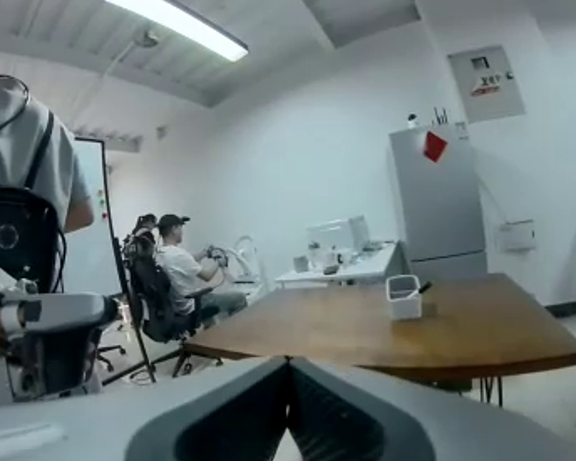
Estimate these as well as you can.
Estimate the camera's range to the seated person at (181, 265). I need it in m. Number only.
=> 1.98
